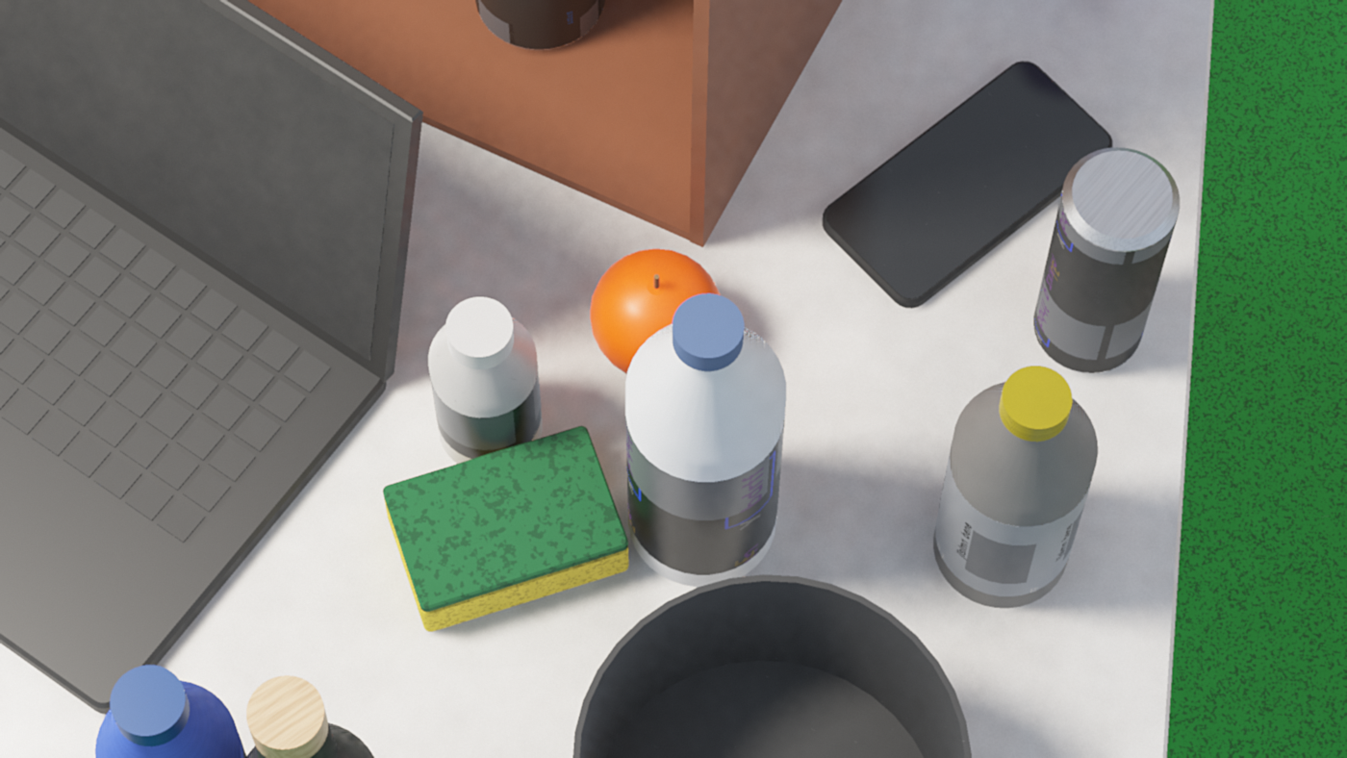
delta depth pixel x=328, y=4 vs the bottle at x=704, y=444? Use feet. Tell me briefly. Pixel x=328, y=4 is farther by 0.9 feet.
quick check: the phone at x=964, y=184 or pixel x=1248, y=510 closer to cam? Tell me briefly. The closer one is the phone at x=964, y=184.
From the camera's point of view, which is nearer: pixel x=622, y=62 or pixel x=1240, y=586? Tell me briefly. pixel x=622, y=62
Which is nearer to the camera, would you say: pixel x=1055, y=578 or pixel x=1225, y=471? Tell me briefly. Looks like pixel x=1055, y=578.
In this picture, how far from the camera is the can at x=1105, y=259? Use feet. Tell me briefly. The can at x=1105, y=259 sits about 4.8 feet away.
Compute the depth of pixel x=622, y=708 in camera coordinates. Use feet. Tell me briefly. It's roughly 4.8 feet from the lens.
